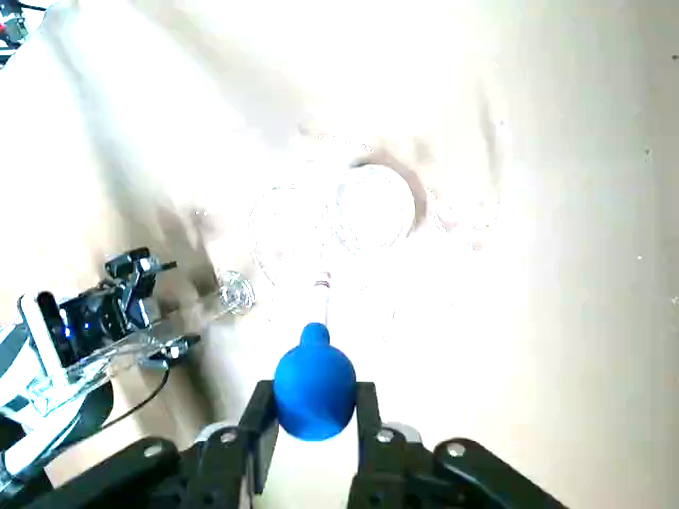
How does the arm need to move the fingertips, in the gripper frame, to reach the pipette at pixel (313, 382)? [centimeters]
left: 0.0 centimetres, up: 1.5 centimetres, back: 1.9 centimetres
